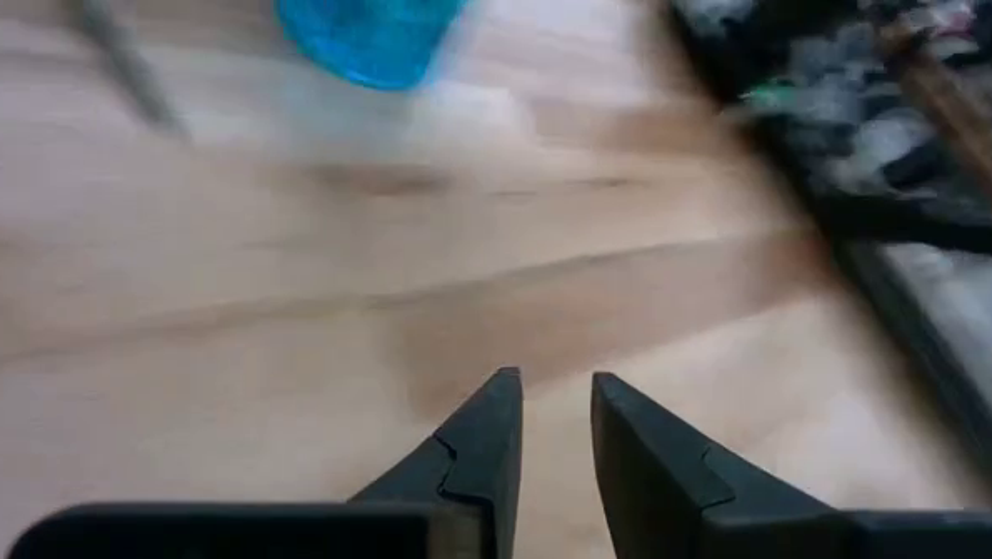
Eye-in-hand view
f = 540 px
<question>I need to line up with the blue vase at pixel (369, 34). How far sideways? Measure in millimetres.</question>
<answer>In the left-right direction, the blue vase at pixel (369, 34) is displaced from the claw by 58 millimeters to the left.</answer>
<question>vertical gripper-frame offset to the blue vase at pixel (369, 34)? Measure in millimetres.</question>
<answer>From the hand camera's perspective, the blue vase at pixel (369, 34) is offset from the gripper centerline by 78 millimeters up.</answer>
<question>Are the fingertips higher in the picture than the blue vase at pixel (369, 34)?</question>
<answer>No.</answer>
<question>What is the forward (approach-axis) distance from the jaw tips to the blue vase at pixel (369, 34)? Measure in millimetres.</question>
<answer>Only counting the approach direction, the blue vase at pixel (369, 34) is forward of the fingertip plane by 97 millimeters.</answer>
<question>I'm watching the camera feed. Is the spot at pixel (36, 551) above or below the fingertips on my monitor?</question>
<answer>The spot at pixel (36, 551) appears below the fingertips in the photo.</answer>
